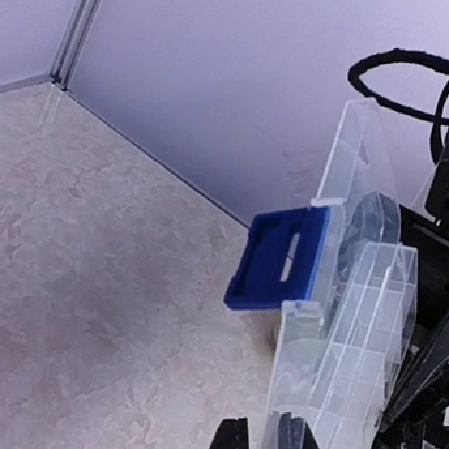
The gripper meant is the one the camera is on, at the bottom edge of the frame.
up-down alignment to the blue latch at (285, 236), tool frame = 38 millimeters up.
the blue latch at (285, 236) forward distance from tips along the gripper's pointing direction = 24 millimeters.
